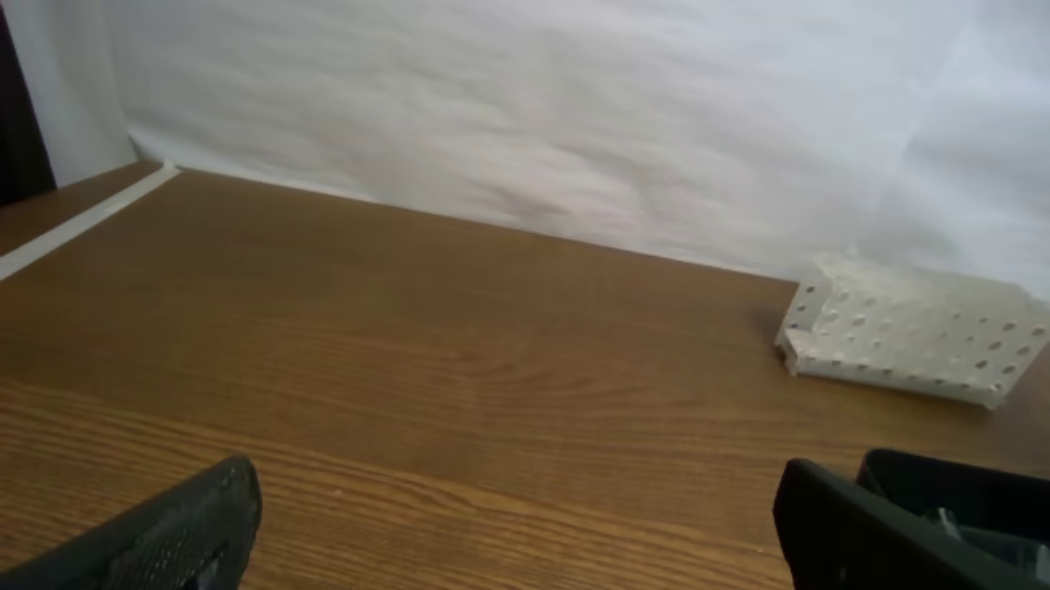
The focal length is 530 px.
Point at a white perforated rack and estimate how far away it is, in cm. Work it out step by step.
Location: (903, 328)
Edges: (903, 388), (924, 271)
Span in pixels = √((924 - 903)² + (388 - 271)²) = 119 px
Actual span ≈ 10.1 cm
Distance from the camera = focal length × actual span / span in pixels = 530 × 10.1 / 119 = 45.0 cm
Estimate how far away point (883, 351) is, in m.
0.437
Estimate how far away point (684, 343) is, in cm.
46.9
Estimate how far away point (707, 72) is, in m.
0.524
